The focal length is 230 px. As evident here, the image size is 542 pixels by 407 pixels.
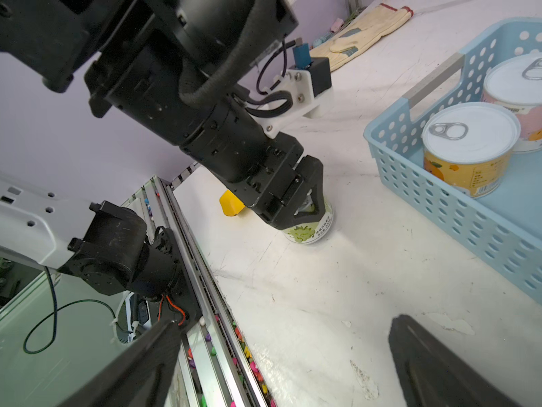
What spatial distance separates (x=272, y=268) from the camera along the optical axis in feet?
1.01

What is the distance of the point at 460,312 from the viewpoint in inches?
7.80

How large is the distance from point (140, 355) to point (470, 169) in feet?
0.90

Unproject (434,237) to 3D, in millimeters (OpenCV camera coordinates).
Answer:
(177, 34, 238)

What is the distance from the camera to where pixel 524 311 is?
7.06 inches

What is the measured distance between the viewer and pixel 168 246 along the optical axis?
1.359 feet

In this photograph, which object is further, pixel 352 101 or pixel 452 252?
pixel 352 101

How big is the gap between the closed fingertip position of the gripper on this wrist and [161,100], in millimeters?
133

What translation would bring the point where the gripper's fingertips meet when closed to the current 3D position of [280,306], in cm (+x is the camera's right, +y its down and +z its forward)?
(0.7, 6.7, 18.2)

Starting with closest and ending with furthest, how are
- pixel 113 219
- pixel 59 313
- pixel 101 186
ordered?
pixel 113 219 < pixel 59 313 < pixel 101 186

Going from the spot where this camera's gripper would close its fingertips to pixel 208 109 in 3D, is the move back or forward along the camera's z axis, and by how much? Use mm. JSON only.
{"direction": "forward", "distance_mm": 58}

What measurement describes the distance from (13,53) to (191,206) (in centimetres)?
37.6

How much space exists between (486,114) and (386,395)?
0.26 meters

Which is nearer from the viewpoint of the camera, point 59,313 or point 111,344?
point 111,344

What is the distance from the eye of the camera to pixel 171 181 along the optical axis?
2.076 ft

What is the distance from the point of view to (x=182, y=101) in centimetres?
14.3

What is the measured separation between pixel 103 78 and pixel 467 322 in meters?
0.32

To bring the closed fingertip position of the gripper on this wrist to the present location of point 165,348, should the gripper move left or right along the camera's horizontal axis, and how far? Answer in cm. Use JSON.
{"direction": "left", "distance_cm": 4.6}

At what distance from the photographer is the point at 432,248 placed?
234mm

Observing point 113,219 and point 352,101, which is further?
point 352,101

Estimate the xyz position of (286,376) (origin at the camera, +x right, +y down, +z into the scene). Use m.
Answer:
(0.017, 0.165, 0.237)

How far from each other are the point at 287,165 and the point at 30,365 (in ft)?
1.88

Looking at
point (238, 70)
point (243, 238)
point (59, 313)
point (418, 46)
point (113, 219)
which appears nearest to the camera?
point (238, 70)

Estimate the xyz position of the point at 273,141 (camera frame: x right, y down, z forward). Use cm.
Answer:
(0.3, -5.1, 20.0)

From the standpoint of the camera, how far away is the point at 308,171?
201mm

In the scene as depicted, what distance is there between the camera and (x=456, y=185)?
22.9 centimetres

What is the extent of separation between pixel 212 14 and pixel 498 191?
0.30 meters
